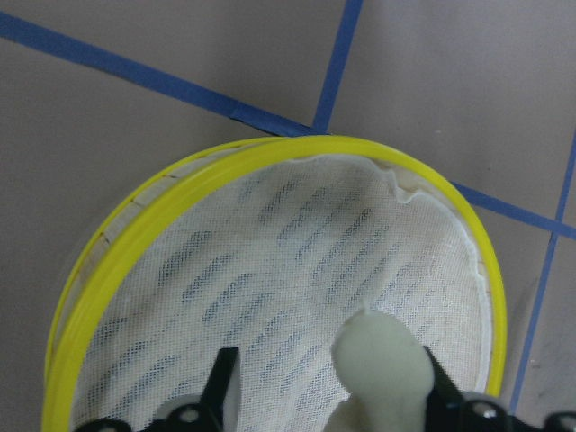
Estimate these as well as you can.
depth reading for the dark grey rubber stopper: not in the image
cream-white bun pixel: (382, 364)
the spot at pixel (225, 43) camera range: 0.208 m
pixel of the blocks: not in the image
